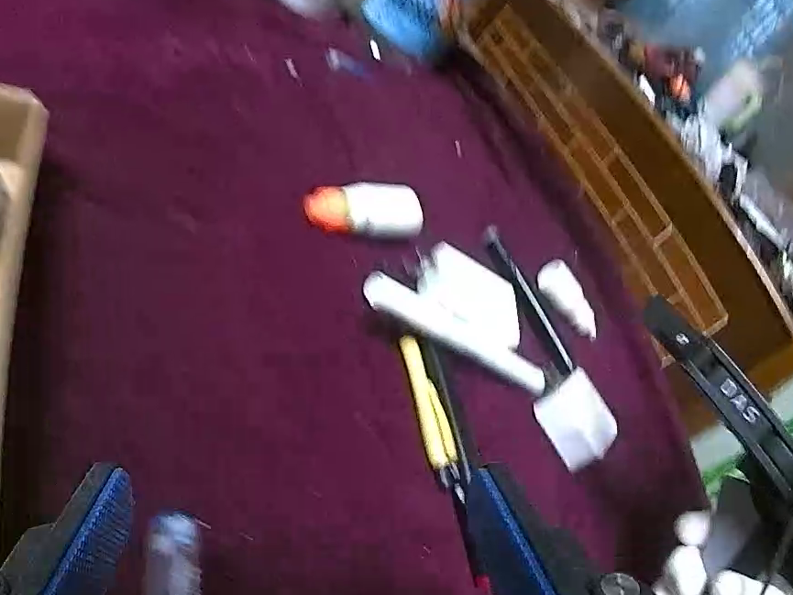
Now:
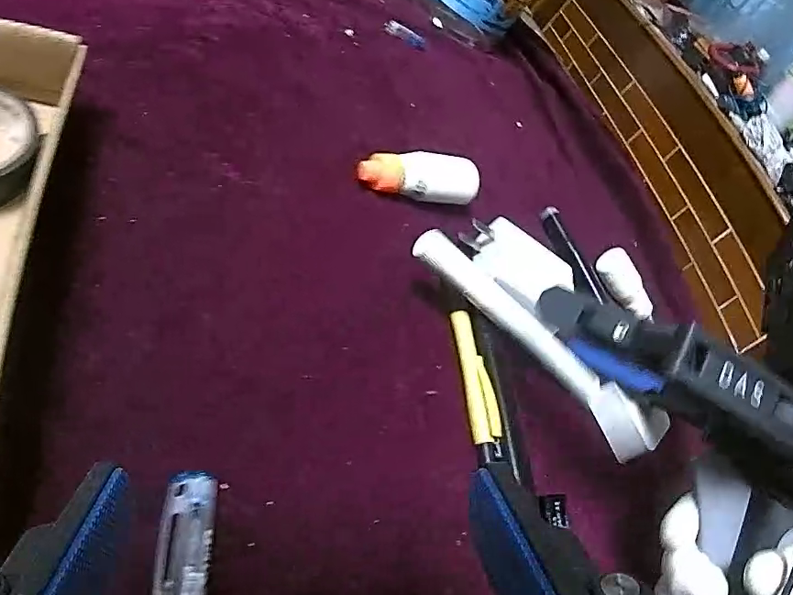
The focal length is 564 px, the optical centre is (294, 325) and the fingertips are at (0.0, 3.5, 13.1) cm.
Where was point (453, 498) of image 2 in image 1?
[414, 517]
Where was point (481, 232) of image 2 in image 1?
[425, 262]
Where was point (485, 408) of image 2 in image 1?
[439, 431]
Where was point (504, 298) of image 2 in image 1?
[451, 323]
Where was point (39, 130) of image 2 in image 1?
[3, 189]
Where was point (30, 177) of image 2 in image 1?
out of view
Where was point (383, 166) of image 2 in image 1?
[331, 206]
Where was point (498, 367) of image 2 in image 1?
[448, 389]
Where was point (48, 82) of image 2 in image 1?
[7, 139]
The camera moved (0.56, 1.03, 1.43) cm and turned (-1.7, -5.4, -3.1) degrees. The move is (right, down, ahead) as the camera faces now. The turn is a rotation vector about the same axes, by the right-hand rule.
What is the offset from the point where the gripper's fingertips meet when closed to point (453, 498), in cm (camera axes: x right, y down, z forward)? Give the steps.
Same point in image 1: (414, 517)
Lens distortion: too large to triangulate
Depth by eye ≈ 22.2 cm
Right of the camera ≈ 6.7 cm
Down from the camera ≈ 7.2 cm
From the fingertips = (right, down, depth) − fingertips = (6.7, 7.2, 22.2) − (0.0, 3.5, 13.1) = (6.7, 3.7, 9.1) cm
Between the fingers? no
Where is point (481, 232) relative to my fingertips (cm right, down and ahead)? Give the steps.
Same point in image 1: (425, 262)
Lens distortion: too large to triangulate
Depth by eye ≈ 29.9 cm
Right of the camera ≈ 10.5 cm
Down from the camera ≈ -5.2 cm
From the fingertips = (right, down, depth) − fingertips = (10.5, -5.2, 29.9) − (0.0, 3.5, 13.1) = (10.5, -8.7, 16.8) cm
Between the fingers? no
